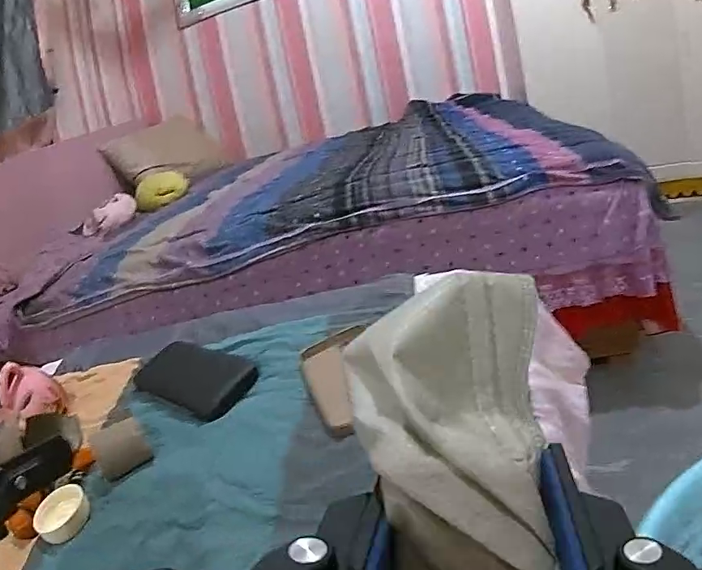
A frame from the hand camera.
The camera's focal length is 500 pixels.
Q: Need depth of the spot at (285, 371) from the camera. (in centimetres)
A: 47.9
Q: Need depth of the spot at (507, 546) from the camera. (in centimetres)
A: 8.2
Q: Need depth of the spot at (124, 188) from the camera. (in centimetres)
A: 257.4
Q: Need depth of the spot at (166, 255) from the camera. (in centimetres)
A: 119.6
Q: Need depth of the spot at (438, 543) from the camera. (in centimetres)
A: 8.6
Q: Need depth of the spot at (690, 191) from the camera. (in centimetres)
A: 204.8
